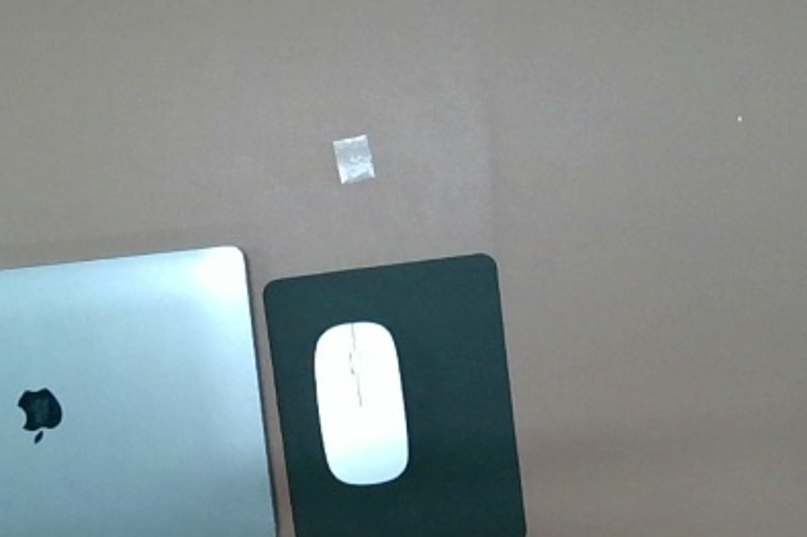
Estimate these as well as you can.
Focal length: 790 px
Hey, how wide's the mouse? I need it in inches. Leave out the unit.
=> 2.3
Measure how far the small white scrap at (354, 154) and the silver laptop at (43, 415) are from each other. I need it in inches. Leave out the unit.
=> 11.0
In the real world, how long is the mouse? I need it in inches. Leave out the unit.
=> 4.4
